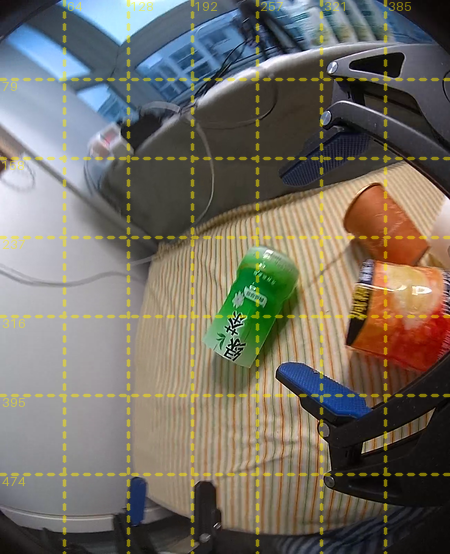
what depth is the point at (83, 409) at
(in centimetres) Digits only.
23.5
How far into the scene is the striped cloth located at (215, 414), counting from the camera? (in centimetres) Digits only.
20.1
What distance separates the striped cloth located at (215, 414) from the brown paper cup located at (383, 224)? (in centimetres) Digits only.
26.0
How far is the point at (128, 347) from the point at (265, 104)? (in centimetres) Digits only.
46.8
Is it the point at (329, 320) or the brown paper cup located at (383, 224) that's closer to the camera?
brown paper cup located at (383, 224)
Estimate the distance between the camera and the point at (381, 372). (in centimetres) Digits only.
13.3
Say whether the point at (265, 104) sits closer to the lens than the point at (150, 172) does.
Yes.
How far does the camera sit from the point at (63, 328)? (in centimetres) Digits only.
26.5
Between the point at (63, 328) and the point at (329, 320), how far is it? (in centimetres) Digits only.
37.0
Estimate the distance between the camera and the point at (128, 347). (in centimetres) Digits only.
36.4
